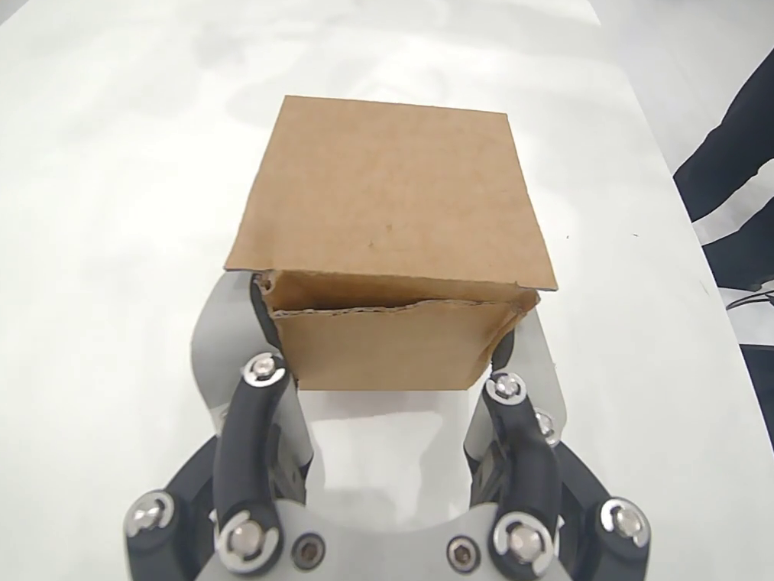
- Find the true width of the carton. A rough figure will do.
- 3 inches
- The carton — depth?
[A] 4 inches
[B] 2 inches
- A
